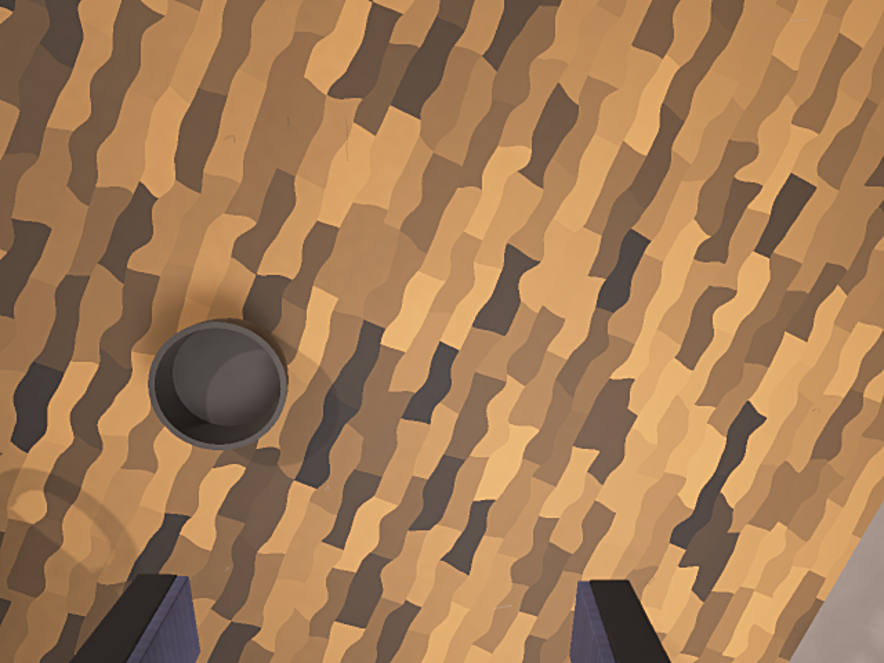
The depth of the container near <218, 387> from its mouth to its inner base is 2cm.
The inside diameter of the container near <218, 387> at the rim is 6cm.
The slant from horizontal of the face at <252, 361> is 0 deg.
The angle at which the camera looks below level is 76 deg.
